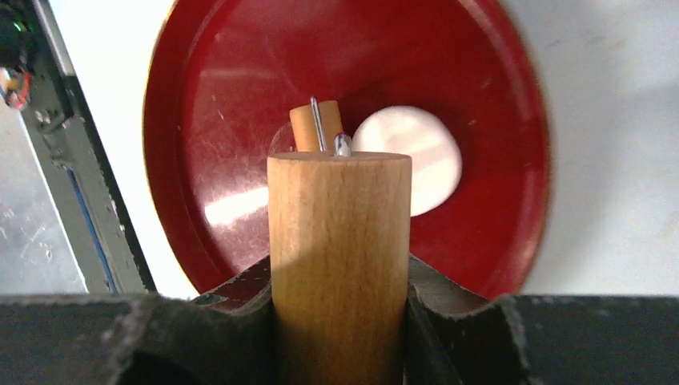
Query: Compute the depth difference, the spot at x=58, y=192 minus the spot at x=393, y=278. Measure in metres.
Result: Along the viewing axis, the spot at x=58, y=192 lies beyond the spot at x=393, y=278 by 0.340 m.
Query: From where the camera stands, is the spot at x=562, y=82 or the spot at x=130, y=298 closer?
Result: Of the spot at x=562, y=82 and the spot at x=130, y=298, the one in front from the camera's view is the spot at x=130, y=298.
Query: The spot at x=562, y=82 is how far from the spot at x=58, y=192 in metres?
Result: The straight-line distance between the spot at x=58, y=192 and the spot at x=562, y=82 is 0.525 m.
Query: Would the spot at x=301, y=150 be more than 0.4 m from the camera in this shot?
Result: no
Query: For this image, determine the depth of the spot at x=441, y=159. Measure in metres.
Result: The camera depth at the spot at x=441, y=159 is 0.191 m.
Query: how about the spot at x=432, y=32, is it farther than 0.31 m from the camera
Result: no
Query: Estimate, in the real 3D scene, the distance from the spot at x=130, y=298 to the spot at x=393, y=278. Measure in metres.
Result: The direct distance between the spot at x=130, y=298 and the spot at x=393, y=278 works out to 0.057 m.
